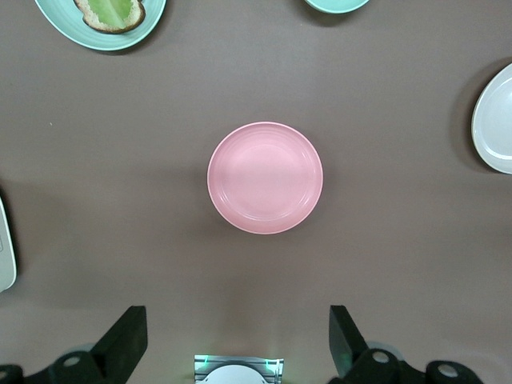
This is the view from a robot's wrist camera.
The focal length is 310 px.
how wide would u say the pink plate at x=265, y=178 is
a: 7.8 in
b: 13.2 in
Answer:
a: 7.8 in
